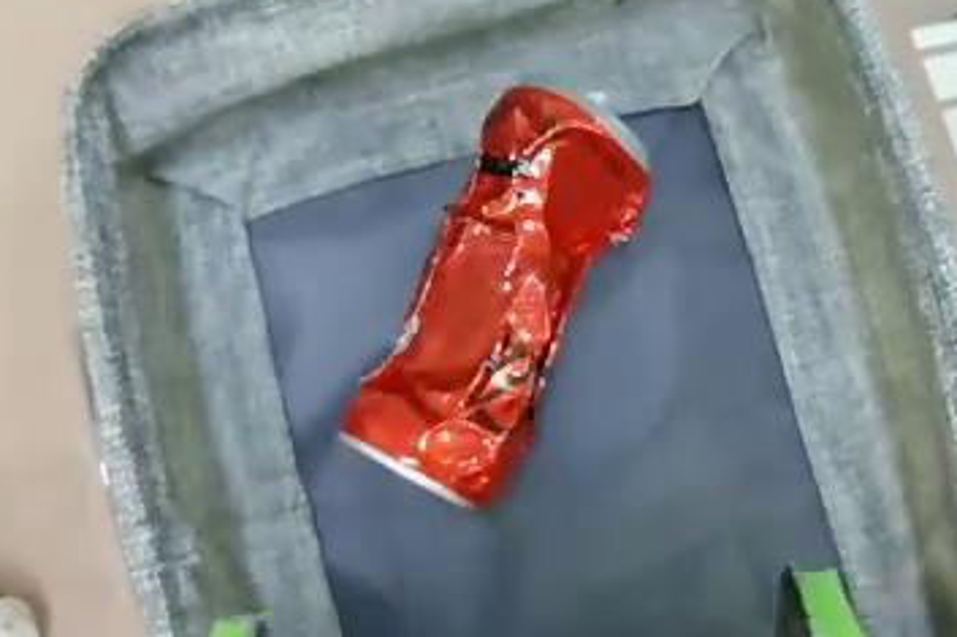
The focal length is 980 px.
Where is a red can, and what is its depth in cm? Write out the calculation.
Position in the image: (500, 294)
Edge pixels: (410, 479), (591, 112)
Span in the image = √((591 - 410)² + (479 - 112)²) = 409 px
Actual span ≈ 11.5 cm
Distance = focal length × actual span / span in the image = 980 × 11.5 / 409 = 27.6 cm
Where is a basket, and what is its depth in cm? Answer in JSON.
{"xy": [128, 326], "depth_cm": 25.7}
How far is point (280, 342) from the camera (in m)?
0.316
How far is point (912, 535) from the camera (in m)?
0.292
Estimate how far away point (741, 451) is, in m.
0.306
